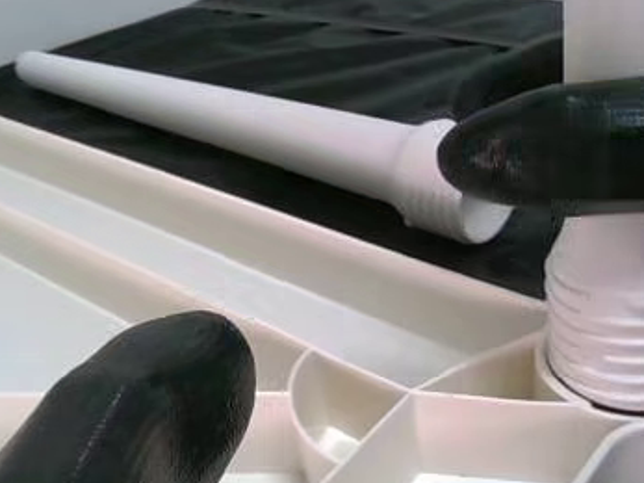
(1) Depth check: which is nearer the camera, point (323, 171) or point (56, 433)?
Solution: Point (56, 433) is nearer.
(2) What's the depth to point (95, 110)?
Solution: Approximately 49 centimetres.
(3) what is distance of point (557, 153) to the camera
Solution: 15 centimetres or so.
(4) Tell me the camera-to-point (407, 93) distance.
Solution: Its depth is about 46 centimetres.
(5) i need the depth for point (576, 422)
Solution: 19 centimetres, roughly.
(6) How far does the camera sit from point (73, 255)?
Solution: Point (73, 255) sits about 31 centimetres away.
